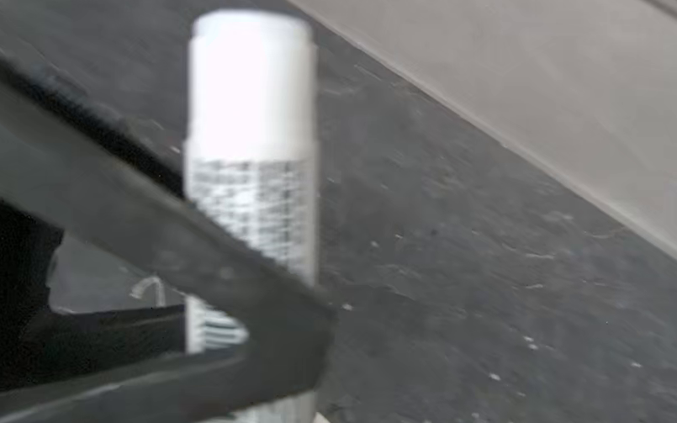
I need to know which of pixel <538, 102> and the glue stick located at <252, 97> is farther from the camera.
Pixel <538, 102>
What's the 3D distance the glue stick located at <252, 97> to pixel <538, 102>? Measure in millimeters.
595 millimeters
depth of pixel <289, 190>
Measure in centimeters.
10.6 centimeters
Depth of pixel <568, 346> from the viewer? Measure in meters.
0.509 meters
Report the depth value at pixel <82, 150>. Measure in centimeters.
8.8 centimeters
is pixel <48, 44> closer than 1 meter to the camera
Yes
